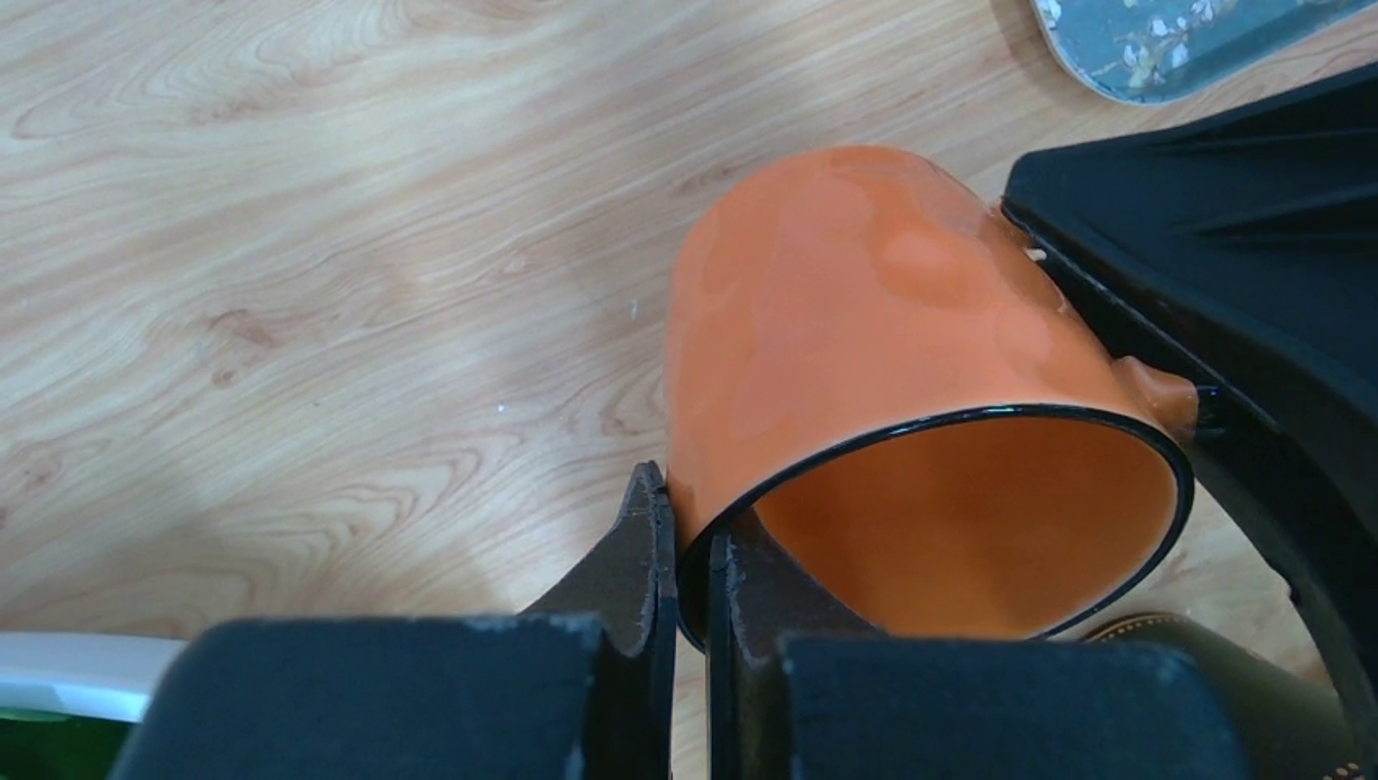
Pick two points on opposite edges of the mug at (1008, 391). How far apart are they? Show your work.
Real size ≈ 8.8 cm
Opposite edges: (665, 393), (1195, 391)
Size in pixels = √((1195 - 665)² + (393 - 391)²) = 530 px
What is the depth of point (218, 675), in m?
0.03
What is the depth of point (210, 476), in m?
0.26
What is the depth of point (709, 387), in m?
0.12
